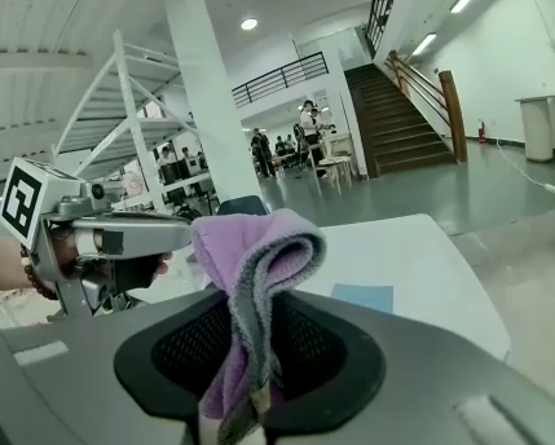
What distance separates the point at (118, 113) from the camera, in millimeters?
about 1269 millimeters
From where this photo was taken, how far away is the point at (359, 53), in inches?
about 210.8 inches
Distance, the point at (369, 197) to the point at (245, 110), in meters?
about 5.863 meters
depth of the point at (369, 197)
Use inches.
about 84.6 inches
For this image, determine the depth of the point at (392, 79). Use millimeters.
about 3856 millimeters
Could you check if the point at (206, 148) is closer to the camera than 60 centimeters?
no
